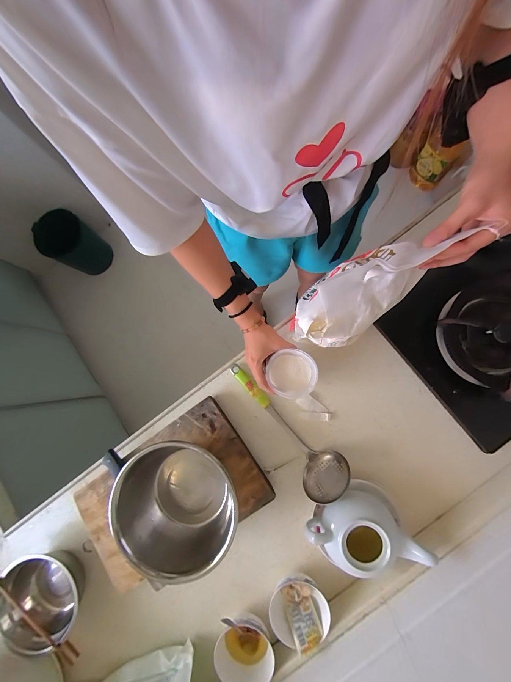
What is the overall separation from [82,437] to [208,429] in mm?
932

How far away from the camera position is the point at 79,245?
1.204m

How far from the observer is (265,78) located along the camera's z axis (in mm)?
193

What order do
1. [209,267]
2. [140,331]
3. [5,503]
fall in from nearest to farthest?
[209,267] → [5,503] → [140,331]

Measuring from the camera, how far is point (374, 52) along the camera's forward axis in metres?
0.195

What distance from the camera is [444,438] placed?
557mm

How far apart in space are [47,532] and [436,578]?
823 millimetres

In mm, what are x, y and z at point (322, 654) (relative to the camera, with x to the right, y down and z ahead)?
(122, 573, 472)

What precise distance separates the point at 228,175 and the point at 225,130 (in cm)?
6.2

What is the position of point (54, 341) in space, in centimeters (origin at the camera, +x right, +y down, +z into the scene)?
(-104.1, 0.1, 133.8)

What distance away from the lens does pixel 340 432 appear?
0.582 meters

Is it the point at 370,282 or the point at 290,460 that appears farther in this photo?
the point at 290,460

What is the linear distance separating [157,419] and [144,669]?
0.489 metres

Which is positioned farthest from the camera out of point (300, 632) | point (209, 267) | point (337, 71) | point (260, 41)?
point (300, 632)

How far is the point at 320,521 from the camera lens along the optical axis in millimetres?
518

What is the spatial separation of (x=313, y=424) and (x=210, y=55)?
589 millimetres

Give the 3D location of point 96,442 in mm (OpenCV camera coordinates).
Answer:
(-754, 478, 1220)

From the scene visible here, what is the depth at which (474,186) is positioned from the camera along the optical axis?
0.294 metres

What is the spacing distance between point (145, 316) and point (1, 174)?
4.105 ft

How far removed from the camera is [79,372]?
4.460ft

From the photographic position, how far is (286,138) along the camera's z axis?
0.244m

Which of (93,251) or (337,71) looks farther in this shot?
(93,251)

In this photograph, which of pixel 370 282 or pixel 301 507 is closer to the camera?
pixel 370 282
